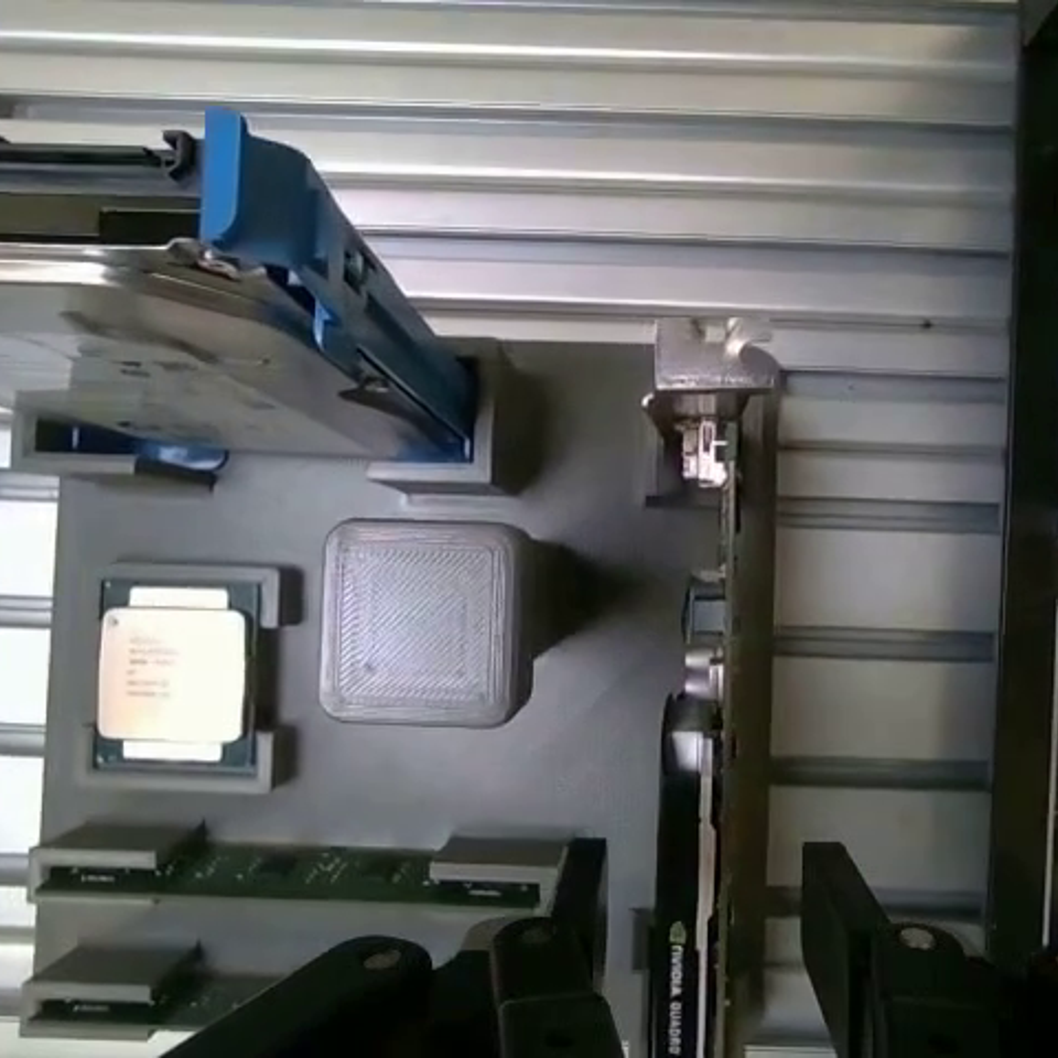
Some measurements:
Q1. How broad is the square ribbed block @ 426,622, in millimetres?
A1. 28 mm

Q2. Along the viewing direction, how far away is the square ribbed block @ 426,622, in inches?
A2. 4.6 in

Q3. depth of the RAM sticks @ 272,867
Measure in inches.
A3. 9.4 in

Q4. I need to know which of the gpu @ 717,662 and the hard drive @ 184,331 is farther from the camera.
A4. The gpu

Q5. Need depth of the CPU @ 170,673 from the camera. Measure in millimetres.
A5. 239 mm

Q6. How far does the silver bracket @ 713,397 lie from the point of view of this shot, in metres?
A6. 0.146 m

